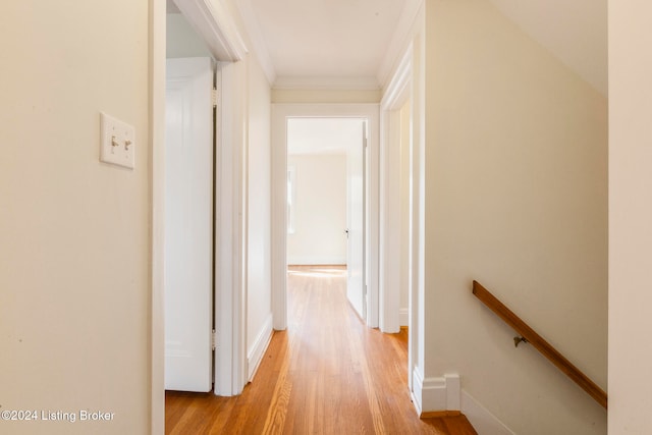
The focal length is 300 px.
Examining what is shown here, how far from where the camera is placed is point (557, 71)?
160 cm

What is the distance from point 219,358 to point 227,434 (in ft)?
1.33

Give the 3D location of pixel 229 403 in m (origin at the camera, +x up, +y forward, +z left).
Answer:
(-1.08, 1.71, 0.56)

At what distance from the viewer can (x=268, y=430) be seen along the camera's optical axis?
152cm

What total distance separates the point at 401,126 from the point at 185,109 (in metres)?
2.05

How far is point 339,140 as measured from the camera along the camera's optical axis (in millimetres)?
5336

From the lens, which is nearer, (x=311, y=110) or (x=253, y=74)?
(x=253, y=74)

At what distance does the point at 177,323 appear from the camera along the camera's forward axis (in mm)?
1746

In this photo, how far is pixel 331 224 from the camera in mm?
6578

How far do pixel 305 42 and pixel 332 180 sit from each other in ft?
14.1

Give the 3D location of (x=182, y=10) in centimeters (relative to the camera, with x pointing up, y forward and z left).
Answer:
(91, 131, 63)

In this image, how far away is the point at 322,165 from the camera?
6477mm

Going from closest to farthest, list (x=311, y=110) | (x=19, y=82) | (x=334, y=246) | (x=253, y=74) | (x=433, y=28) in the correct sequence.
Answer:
(x=19, y=82), (x=433, y=28), (x=253, y=74), (x=311, y=110), (x=334, y=246)

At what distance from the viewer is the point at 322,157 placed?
254 inches

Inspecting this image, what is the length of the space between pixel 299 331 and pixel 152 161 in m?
2.33

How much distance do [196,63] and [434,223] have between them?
5.34ft

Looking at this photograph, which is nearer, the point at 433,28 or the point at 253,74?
the point at 433,28

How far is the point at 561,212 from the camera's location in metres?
1.61

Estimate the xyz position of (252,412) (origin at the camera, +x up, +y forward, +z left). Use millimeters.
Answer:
(-1089, 1652, 413)

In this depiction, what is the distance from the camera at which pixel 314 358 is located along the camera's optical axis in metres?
2.30

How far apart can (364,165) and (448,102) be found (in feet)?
4.97

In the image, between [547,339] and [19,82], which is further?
[547,339]

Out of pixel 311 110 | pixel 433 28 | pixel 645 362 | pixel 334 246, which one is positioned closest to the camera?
pixel 645 362
